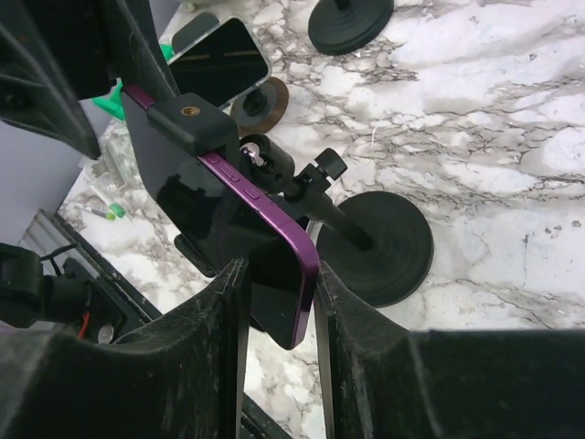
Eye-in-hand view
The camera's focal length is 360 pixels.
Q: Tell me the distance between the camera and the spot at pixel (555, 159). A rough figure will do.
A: around 29 centimeters
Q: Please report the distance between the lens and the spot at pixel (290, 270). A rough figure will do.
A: around 13 centimeters
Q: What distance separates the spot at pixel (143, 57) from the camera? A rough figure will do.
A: around 17 centimeters
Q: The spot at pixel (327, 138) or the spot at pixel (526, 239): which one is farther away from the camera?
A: the spot at pixel (327, 138)
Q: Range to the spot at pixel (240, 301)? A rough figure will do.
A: around 11 centimeters
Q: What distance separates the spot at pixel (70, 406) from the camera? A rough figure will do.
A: around 4 centimeters
